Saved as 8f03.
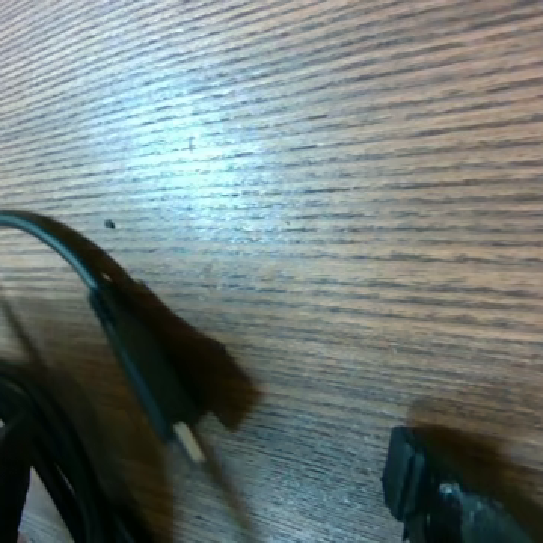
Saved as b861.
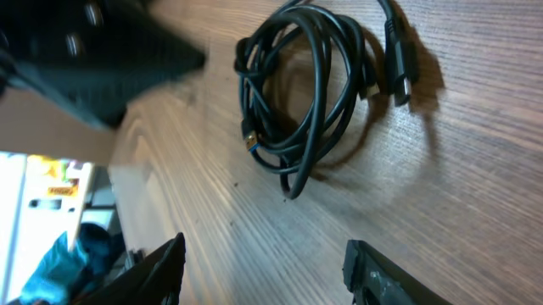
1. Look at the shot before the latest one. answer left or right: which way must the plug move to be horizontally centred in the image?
right
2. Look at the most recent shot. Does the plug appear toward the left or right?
right
